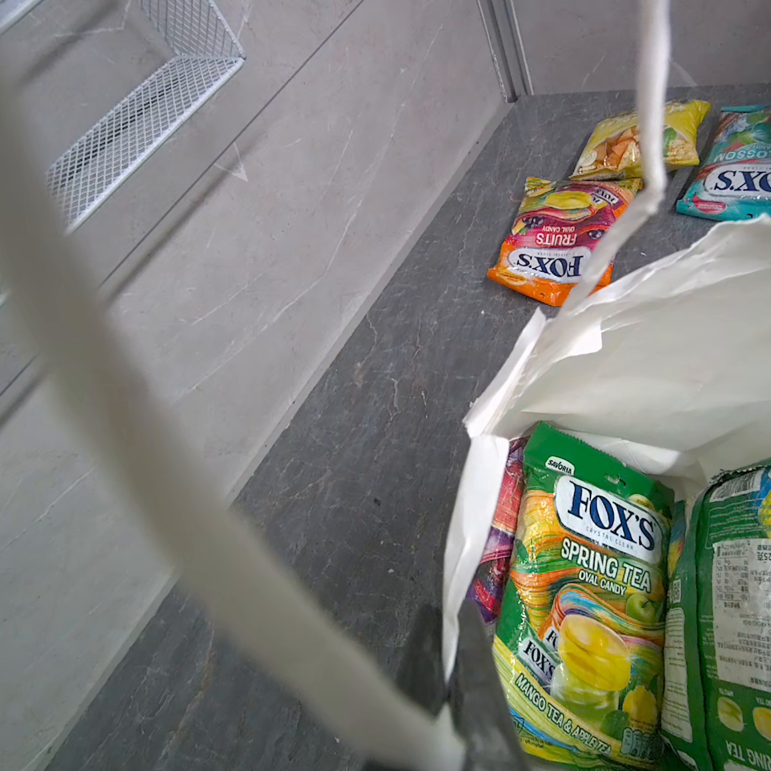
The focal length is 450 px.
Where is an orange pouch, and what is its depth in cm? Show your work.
Position in the image: (566, 214)
Endpoints: (533, 297), (584, 181)
Apparent size = √((584 - 533)² + (297 - 181)²) = 127 px
True size ≈ 13.6 cm
Distance from the camera = focal length × true size / apparent size = 450 × 13.6 / 127 = 48.2 cm
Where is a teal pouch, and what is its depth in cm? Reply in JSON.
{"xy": [766, 173], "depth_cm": 41.6}
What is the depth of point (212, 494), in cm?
50.5
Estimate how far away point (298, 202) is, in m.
0.514
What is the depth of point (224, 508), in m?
0.503
